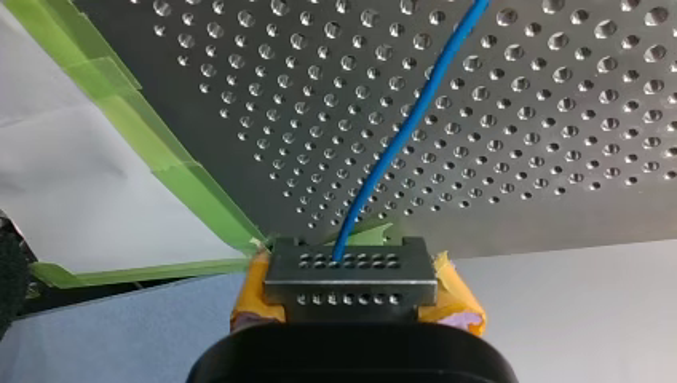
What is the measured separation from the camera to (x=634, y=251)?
0.524 metres

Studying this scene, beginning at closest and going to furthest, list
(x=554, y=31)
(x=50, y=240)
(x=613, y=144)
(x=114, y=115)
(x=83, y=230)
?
(x=554, y=31) → (x=613, y=144) → (x=114, y=115) → (x=83, y=230) → (x=50, y=240)

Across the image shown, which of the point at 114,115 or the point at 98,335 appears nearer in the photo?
the point at 114,115

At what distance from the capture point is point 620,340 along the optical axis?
59.7 centimetres

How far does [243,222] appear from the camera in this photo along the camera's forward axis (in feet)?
1.314

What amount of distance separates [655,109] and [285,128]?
20.6 cm

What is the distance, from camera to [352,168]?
12.77 inches

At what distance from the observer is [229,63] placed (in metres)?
0.270

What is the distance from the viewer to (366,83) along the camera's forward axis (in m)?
0.267

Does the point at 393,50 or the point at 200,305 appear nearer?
the point at 393,50

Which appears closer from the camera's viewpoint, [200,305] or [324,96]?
[324,96]

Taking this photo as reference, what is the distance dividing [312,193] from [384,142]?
0.076 m

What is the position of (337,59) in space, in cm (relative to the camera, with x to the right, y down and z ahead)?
(-0.2, -7.8, 25.8)

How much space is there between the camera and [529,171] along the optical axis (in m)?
0.301

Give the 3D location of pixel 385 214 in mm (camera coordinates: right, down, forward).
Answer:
(34, 7, 360)

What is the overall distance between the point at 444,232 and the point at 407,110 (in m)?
0.120

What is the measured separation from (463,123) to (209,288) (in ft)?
1.130

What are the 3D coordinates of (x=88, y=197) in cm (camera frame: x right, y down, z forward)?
(-21.5, -0.7, 41.1)

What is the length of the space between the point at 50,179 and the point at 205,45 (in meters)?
0.228

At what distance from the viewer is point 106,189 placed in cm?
39.4

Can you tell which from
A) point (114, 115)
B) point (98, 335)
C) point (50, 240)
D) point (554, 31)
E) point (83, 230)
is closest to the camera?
point (554, 31)

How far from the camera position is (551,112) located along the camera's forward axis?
0.861 feet

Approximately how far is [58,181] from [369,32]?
30.4 centimetres
